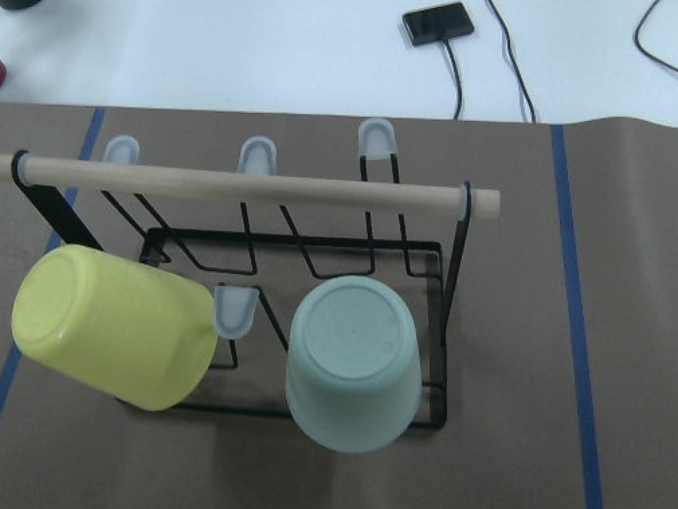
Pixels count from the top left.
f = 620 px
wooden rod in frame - yes
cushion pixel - not found
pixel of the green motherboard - not in the image
